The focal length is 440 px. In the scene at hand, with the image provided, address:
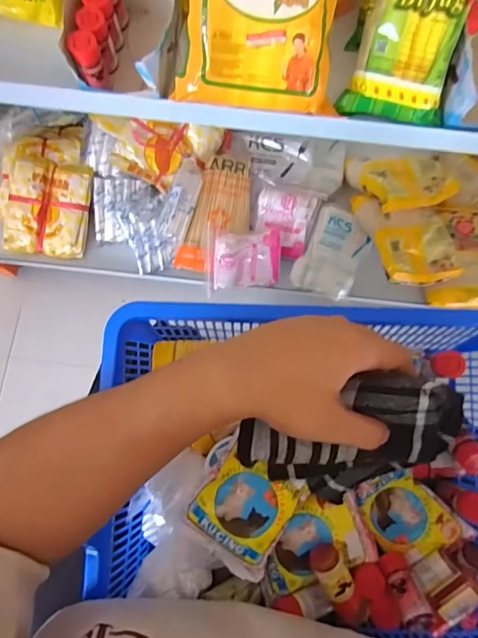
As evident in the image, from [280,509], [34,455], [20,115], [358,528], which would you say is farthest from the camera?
[20,115]

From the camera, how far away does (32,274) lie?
0.899 m

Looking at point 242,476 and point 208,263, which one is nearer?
point 242,476

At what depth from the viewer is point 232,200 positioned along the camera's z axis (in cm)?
77.6

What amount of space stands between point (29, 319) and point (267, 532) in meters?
0.749

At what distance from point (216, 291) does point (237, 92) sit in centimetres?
42.2

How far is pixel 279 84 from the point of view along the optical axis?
14.36 inches

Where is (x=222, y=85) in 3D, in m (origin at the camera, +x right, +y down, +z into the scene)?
(-0.014, -0.197, 0.367)

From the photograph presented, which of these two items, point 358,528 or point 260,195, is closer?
point 358,528

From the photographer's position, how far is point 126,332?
13.79 inches

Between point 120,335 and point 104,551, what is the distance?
0.536 ft

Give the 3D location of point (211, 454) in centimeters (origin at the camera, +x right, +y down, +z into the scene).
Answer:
(-2.3, 11.2, 36.7)

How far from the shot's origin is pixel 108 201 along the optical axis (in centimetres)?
80.2

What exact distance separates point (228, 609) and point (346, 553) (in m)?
0.111

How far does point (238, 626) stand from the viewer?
283 millimetres

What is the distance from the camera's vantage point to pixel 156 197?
0.789 meters

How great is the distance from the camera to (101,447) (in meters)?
0.267

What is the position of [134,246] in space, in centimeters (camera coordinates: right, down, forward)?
(-18.9, -13.2, 79.7)

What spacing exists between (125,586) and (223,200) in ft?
1.965

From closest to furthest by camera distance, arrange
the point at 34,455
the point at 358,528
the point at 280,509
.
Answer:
the point at 34,455
the point at 280,509
the point at 358,528

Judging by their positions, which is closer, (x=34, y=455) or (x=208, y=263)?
(x=34, y=455)

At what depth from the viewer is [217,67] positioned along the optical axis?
1.172ft

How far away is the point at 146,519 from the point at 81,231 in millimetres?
578
